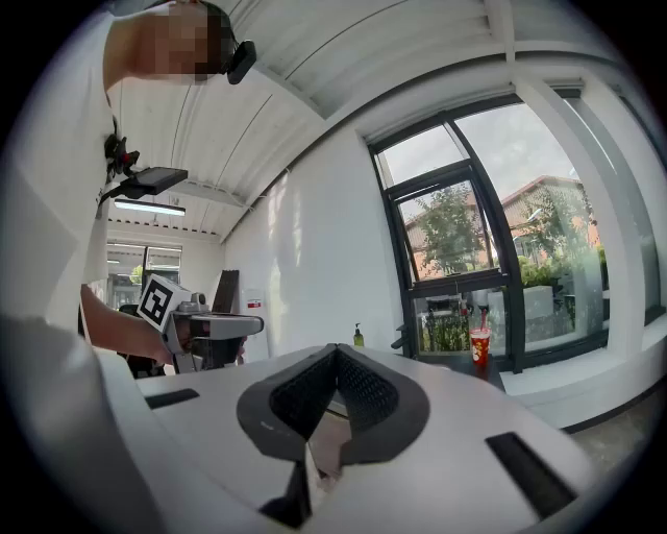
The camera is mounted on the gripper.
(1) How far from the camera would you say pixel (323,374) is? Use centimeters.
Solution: 9.1 cm.
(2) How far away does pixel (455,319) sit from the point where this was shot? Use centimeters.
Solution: Pixel (455,319) sits about 102.6 cm away.
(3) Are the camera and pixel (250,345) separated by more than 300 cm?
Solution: no
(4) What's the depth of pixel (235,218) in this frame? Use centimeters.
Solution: Looks like 264.5 cm.
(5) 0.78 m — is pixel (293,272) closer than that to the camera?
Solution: no
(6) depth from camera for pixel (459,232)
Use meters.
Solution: It's roughly 0.966 m from the lens.
